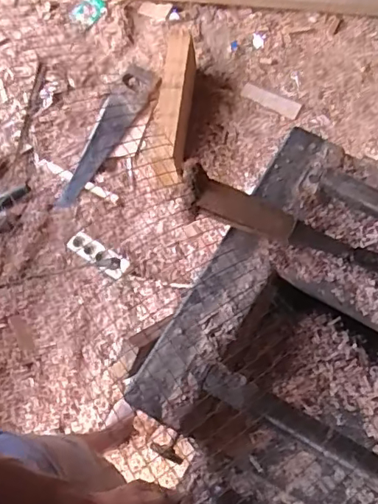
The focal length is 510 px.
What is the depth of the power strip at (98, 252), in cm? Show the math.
Edges: (71, 237), (127, 274)
Actual span ~ 18.3 cm
Span in pixels = sqrt((127 - 71)**2 + (274 - 237)**2) = 67 px
Distance from the camera = focal length * actual span / span in pixels = 510 * 18.3 / 67 = 139.3 cm
